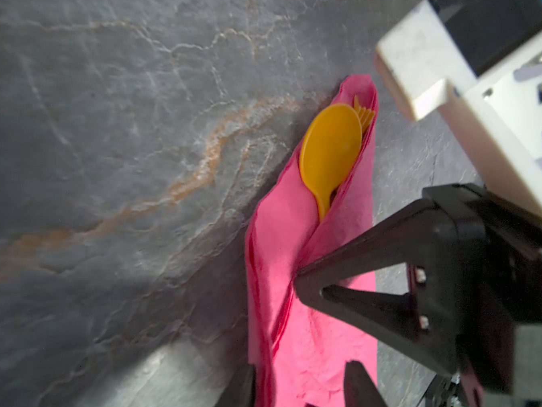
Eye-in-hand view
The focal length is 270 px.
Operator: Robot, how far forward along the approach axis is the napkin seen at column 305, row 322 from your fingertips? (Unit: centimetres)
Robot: 5.6 cm in the pointing direction.
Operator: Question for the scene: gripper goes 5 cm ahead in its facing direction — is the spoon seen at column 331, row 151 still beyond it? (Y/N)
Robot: Y
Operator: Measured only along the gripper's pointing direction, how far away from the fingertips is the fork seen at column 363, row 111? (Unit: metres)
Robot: 0.099 m.
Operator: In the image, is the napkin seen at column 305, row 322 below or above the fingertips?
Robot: The napkin seen at column 305, row 322 appears above the fingertips in the image.
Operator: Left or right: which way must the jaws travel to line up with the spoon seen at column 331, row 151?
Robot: Right!
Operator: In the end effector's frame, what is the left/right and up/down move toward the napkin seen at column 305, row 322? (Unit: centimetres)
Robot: Move the gripper 0.7 cm right and 3.0 cm down.
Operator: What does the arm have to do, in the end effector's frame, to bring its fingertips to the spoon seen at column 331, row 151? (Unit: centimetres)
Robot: The hand-frame displacement from the fingertips to the spoon seen at column 331, row 151 is 2.1 cm right, 5.5 cm up and 8.6 cm forward.
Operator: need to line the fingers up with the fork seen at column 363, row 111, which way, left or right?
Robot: The fork seen at column 363, row 111? right.
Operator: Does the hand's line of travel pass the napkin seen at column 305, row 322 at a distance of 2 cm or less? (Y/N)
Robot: N
